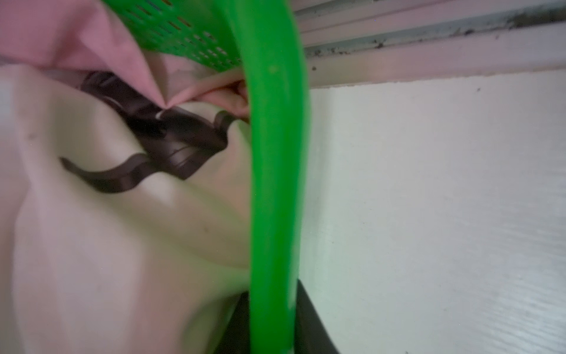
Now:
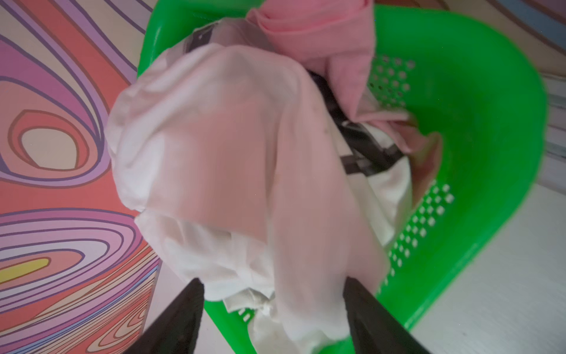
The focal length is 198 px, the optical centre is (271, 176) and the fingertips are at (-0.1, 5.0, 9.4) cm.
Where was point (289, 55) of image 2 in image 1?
[21, 61]
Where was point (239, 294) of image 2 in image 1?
out of view
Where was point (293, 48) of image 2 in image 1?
[18, 51]
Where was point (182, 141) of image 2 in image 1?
out of view
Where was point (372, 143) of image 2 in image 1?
[204, 123]
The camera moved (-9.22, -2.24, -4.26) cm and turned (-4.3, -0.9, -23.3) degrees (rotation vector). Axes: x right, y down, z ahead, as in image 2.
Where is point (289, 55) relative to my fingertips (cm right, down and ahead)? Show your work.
Match in image 1: (21, 61)
Lens distortion: small
Without the rotation = (21, 61) rotated by (4.3, 0.9, 23.3) degrees = (84, -53)
Parallax in x = 84 - 289 = -205 px
Pixels from centre = 84 - 271 = -187 px
Depth = (focal length · move right - pixels from centre · move ahead) / parallax = (198 · (-9.22) - (-187) · (-4.26)) / (-205) = (-1825.56 - 796.62) / (-205) = -2622.18 / (-205) = 12.8 cm
Right of the camera ≈ 1.2 cm
Down from the camera ≈ -7.4 cm
From the fingertips = (right, down, depth) - fingertips = (1.2, -7.4, 12.8) - (-0.1, 5.0, 9.4) = (1.3, -12.4, 3.4) cm
If I closed now, would that point be between the fingertips? no
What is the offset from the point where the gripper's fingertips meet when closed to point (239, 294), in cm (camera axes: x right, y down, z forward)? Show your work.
Match in image 1: out of view, so can't triangulate
Depth by eye ≈ 16.5 cm
Right of the camera ≈ -2.6 cm
Down from the camera ≈ 9.2 cm
From the fingertips = (right, down, depth) - fingertips = (-2.6, 9.2, 16.5) - (-0.1, 5.0, 9.4) = (-2.5, 4.2, 7.1) cm
If I closed now, would that point be between the fingertips? no
